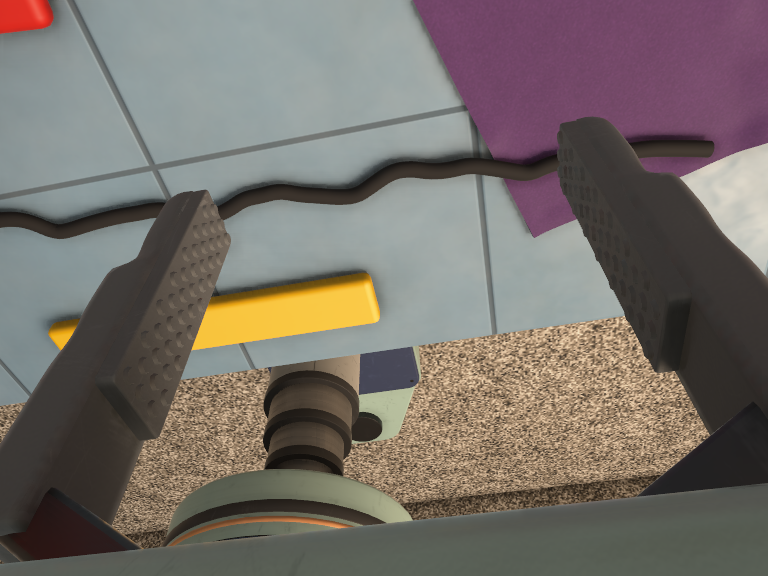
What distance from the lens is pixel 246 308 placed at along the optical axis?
0.488m

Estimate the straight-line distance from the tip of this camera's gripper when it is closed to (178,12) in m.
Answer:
0.299

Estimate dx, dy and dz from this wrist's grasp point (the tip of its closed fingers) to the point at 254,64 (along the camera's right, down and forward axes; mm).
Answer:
(-87, -126, 244)

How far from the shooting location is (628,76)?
380 mm

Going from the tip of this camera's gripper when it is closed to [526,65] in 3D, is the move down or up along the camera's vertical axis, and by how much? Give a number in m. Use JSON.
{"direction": "up", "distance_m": 0.124}

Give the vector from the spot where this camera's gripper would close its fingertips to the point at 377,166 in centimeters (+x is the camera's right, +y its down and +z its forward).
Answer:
(-0.5, -6.8, 29.1)

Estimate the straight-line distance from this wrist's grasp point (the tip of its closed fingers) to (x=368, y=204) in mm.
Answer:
315

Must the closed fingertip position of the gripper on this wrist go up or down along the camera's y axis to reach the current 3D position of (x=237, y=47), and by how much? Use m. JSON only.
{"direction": "up", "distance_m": 0.134}

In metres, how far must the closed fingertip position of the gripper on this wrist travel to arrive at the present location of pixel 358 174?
0.302

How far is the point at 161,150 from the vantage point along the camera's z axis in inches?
16.33

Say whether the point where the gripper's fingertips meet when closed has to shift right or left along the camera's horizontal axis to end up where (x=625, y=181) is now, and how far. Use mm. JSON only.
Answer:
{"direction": "right", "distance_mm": 42}

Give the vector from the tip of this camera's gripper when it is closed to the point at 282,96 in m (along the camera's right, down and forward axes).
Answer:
(-0.070, -0.109, 0.258)

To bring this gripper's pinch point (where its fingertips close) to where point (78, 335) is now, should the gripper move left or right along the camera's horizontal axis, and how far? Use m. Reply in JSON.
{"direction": "left", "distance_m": 0.052}

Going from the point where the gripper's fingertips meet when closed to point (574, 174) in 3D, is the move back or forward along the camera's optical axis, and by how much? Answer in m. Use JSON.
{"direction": "back", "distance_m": 0.019}

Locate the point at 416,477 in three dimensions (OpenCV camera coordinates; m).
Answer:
(0.113, 0.657, 1.949)

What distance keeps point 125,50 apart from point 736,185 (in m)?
0.455

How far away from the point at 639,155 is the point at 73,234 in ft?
1.427

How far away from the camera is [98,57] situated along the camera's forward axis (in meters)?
0.373

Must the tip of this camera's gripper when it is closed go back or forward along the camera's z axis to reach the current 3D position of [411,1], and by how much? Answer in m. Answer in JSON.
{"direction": "forward", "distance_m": 0.221}

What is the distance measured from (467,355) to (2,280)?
123.9 centimetres
